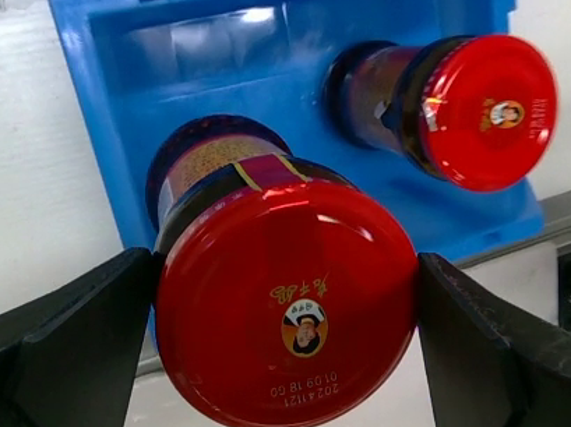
the dark jar at (466,105) real width = 6.0cm
sensor-to-dark jar at (466,105) distance = 22.1cm
